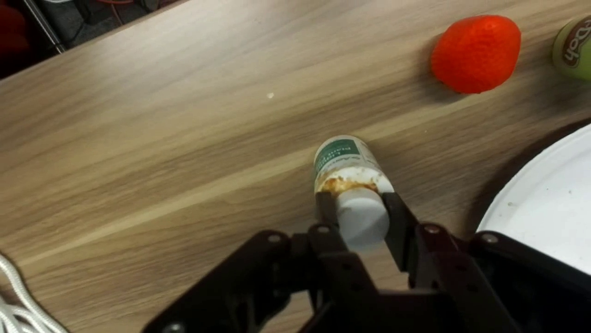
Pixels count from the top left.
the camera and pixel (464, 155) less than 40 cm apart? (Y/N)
Y

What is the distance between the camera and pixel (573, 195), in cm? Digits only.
24.8

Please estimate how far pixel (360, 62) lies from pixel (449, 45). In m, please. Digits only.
0.055

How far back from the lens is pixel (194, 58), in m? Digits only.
0.224

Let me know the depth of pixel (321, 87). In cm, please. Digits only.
22.8

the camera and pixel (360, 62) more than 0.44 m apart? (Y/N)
N

